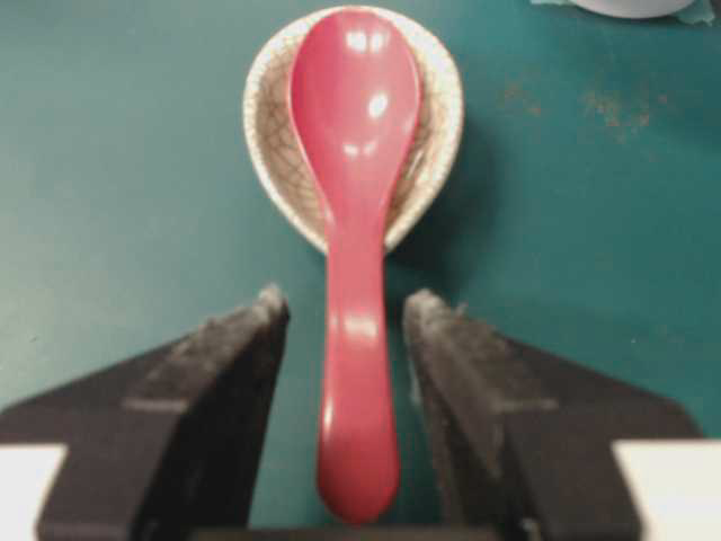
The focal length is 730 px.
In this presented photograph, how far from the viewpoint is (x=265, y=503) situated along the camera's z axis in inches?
7.26

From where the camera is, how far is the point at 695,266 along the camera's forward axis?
216 millimetres

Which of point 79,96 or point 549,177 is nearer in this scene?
point 549,177

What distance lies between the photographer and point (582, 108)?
0.247 metres

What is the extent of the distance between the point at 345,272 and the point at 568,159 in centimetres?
9.9

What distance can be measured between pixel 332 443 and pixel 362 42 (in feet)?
0.445

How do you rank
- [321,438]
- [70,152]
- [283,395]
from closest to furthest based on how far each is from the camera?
[321,438]
[283,395]
[70,152]

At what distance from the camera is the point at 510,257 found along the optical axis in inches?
8.62

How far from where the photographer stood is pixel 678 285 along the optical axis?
213 millimetres

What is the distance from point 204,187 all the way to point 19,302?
65mm

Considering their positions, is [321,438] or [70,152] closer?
[321,438]

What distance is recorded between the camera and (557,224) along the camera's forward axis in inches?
8.83

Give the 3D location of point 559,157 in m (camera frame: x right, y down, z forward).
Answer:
(0.066, -0.040, 0.237)

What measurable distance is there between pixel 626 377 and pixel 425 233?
7.1 centimetres

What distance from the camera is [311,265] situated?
0.220 m

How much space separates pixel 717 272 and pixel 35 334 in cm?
19.9

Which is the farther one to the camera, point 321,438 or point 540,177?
point 540,177

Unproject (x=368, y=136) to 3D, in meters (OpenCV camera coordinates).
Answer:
(0.004, -0.042, 0.217)

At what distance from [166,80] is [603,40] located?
157mm

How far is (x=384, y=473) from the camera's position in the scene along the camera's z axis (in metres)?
0.151

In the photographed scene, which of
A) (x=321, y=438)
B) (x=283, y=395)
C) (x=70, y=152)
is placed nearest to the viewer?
(x=321, y=438)

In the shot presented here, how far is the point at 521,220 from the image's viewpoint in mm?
225

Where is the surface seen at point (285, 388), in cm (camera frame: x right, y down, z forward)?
(-1.9, 3.0, 20.0)
